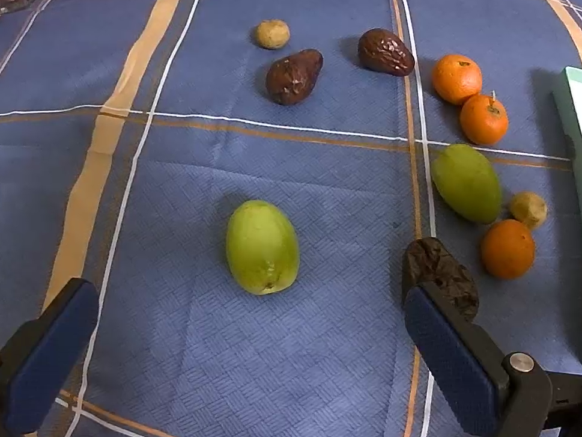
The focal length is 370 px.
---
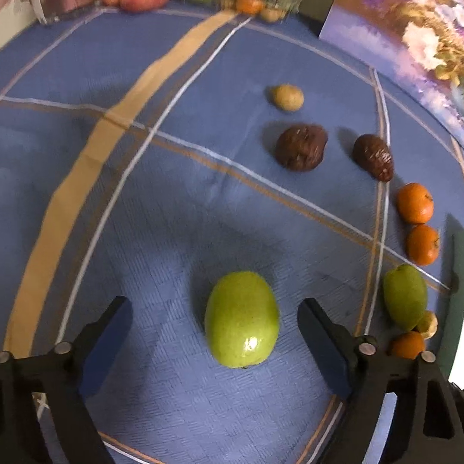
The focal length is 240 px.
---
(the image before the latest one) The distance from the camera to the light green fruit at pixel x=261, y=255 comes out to 0.176 meters.
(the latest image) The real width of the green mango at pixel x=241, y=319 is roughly 0.038 meters.
